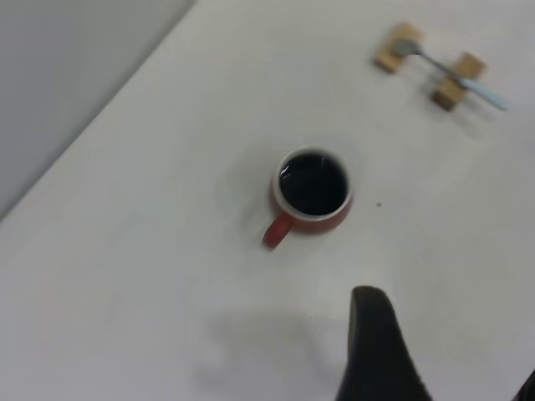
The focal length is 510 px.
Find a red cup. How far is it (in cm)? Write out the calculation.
Pixel: (292, 217)
Endpoints: (270, 194), (350, 206)
Apparent size = √((350 - 270)² + (206 - 194)²) = 81 px
Real size ≈ 8.1 cm
Depth = focal length · real size / apparent size = 510 · 8.1 / 81 = 51.0 cm
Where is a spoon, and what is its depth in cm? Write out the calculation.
Pixel: (404, 48)
Endpoints: (395, 42), (506, 101)
Apparent size = √((506 - 395)² + (101 - 42)²) = 126 px
Real size ≈ 14.8 cm
Depth = focal length · real size / apparent size = 510 · 14.8 / 126 = 59.9 cm
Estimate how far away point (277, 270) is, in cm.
60.3
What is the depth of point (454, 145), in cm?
62.2
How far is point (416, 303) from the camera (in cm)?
59.0
